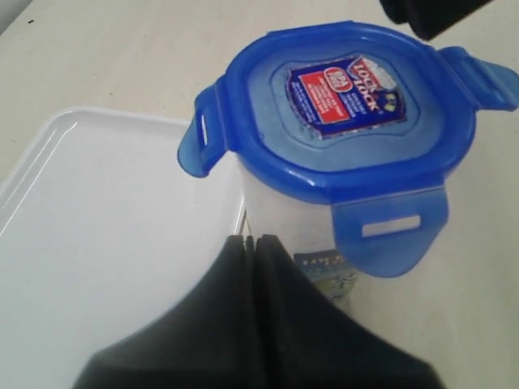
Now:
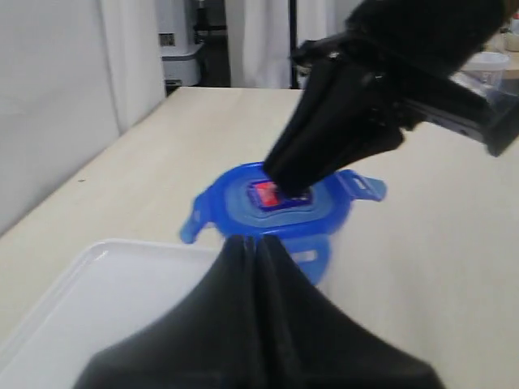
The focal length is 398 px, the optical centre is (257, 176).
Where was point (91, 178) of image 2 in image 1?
[43, 18]
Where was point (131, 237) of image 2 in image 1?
[105, 105]
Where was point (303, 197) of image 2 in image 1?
[390, 104]
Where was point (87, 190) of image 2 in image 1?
[40, 36]
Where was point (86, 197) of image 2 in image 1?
[40, 45]
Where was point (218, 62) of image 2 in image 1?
out of view
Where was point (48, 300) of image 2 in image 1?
[9, 188]
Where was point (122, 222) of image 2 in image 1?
[91, 83]
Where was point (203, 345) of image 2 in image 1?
on the gripper
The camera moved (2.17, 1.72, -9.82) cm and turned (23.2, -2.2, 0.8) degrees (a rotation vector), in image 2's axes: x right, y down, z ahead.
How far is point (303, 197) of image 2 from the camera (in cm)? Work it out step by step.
Same point in image 1: (390, 104)
Lens distortion: small
Corrected for the turn = (390, 104) rotated by (-23.2, 2.2, -0.8) degrees = (409, 266)
Shift in x = 409 - 303 = 106 px
Pixels from centre = 409 - 257 = 152 px
Depth = (focal length * move right - pixels from centre * move ahead) / shift = (398 * 2.17 - 152 * (-9.82)) / 106 = (863.66 - (-1492.64)) / 106 = 2356.3 / 106 = 22.2 cm
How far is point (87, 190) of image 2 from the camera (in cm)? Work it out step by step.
Same point in image 1: (40, 36)
Lens distortion: small
Corrected for the turn = (40, 36) rotated by (-23.2, 2.2, -0.8) degrees = (70, 206)
Shift in x = 70 - 87 = -17 px
Pixels from centre = 70 - 257 = -187 px
Depth = (focal length * move right - pixels from centre * move ahead) / shift = (398 * 2.17 - (-187) * (-9.82)) / (-17) = (863.66 - 1836.34) / (-17) = -972.68 / (-17) = 57.2 cm
